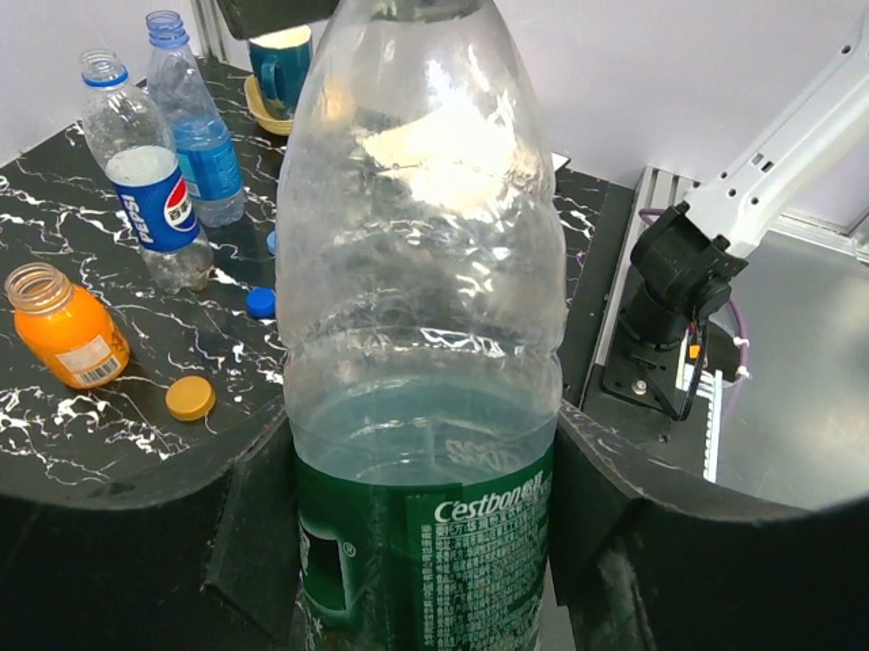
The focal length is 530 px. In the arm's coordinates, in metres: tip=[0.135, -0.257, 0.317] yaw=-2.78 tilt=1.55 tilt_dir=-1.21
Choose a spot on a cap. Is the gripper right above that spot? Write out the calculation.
Cap: at (192, 399)
Going straight down, the gripper lands at: (429, 399)
Offset right in the picture ≈ -0.190 m
Offset up in the picture ≈ 0.168 m
Picture right, in the arm's axes = (cos(yaw), sin(yaw)) = (cos(-2.78), sin(-2.78)) = (-0.935, -0.354)
Picture up, in the arm's axes = (-sin(yaw), cos(yaw)) = (0.354, -0.935)
Move = offset right · picture right + offset up · picture up = -0.190 · (-0.935, -0.354) + 0.168 · (0.354, -0.935) = (0.237, -0.090) m
Goal = tip + move = (0.135, -0.257) + (0.237, -0.090) = (0.372, -0.347) m
Distance to move = √(0.237² + (-0.090)²) = 0.254 m
Lined up (within 0.02 m)? 0.254 ≥ 0.02, so no
